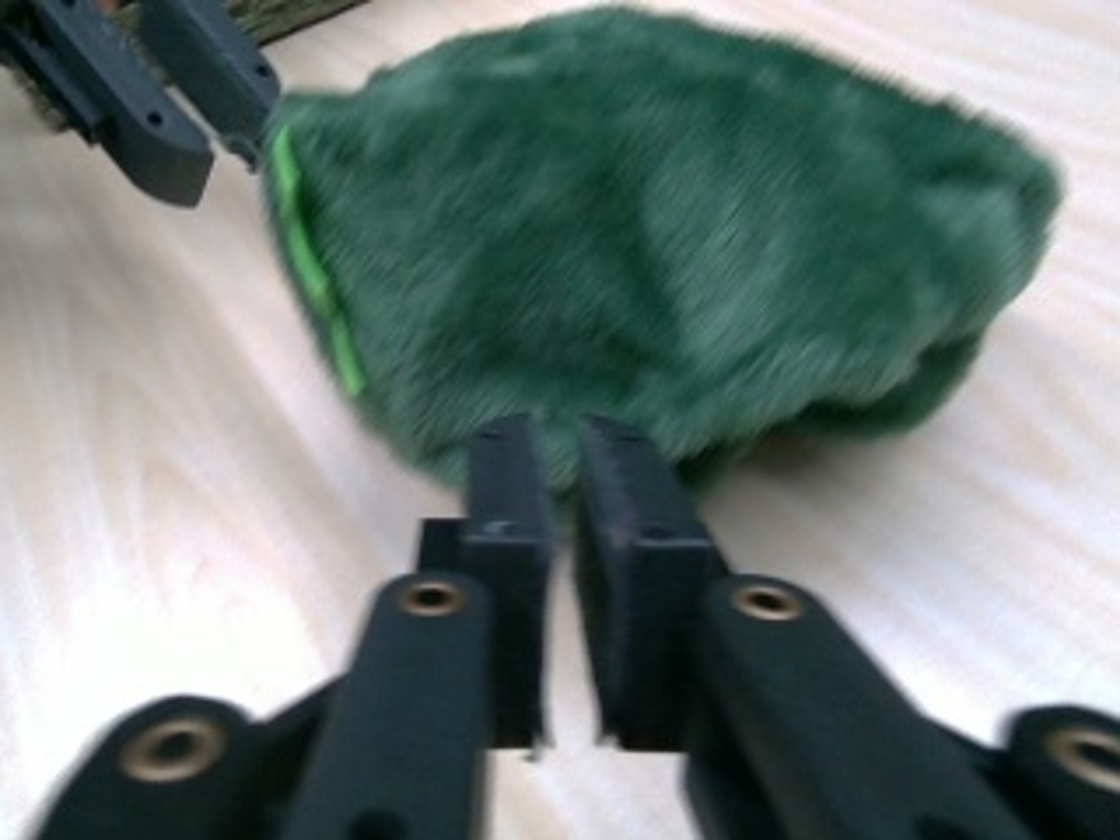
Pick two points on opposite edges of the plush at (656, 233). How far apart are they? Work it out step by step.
True size: about 15.5 cm
Edges: (298, 294), (1051, 167)
Size in the image = sqrt((1051 - 298)^2 + (294 - 167)^2) = 764 px
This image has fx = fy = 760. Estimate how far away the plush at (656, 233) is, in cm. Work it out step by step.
Depth = focal length * true size / size in the image = 760 * 15.5 / 764 = 15.4 cm
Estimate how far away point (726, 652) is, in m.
0.066
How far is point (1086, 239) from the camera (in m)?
0.204
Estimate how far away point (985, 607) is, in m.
0.153
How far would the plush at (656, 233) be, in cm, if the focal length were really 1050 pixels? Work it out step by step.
Depth = focal length * true size / size in the image = 1050 * 15.5 / 764 = 21.3 cm
